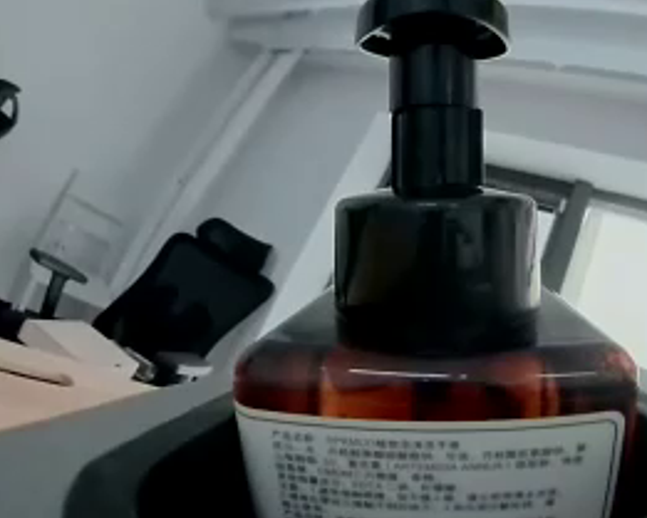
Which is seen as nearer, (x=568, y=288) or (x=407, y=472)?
(x=407, y=472)

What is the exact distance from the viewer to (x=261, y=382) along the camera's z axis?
0.085m

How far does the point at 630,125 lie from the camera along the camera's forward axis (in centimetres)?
95.9

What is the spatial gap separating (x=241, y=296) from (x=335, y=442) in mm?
1467

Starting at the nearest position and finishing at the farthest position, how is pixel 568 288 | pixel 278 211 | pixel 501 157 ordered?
pixel 568 288 → pixel 501 157 → pixel 278 211

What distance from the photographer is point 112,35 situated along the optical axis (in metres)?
1.590

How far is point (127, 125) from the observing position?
1.839 metres

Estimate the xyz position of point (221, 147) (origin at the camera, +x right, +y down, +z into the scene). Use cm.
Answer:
(-50.8, -52.5, 180.1)

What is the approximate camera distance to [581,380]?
0.215 ft

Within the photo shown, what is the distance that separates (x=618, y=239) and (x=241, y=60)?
2.235 m

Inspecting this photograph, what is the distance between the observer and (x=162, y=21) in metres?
1.715

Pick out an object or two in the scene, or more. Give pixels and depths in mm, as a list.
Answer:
- bottle [435,402]: 75 mm

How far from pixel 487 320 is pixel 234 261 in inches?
62.01

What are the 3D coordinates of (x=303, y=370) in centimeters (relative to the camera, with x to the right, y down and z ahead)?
(-0.5, 2.4, 8.3)

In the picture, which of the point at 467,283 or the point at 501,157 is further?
the point at 501,157

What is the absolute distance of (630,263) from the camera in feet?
3.706

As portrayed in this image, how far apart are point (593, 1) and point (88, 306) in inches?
86.48

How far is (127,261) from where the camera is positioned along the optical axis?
185.8cm
